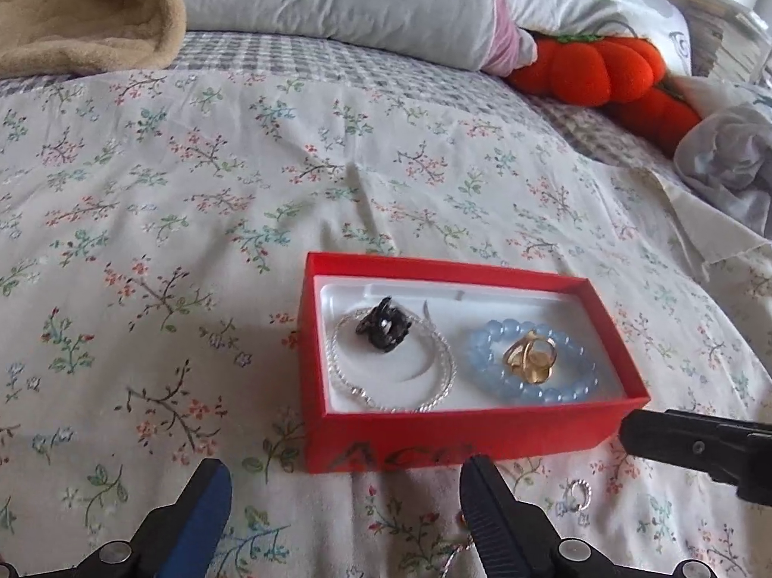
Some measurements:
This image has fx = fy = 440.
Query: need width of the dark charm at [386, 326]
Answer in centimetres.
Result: 2
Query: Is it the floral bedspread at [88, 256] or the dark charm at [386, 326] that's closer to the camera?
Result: dark charm
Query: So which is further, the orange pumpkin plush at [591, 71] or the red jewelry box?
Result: orange pumpkin plush
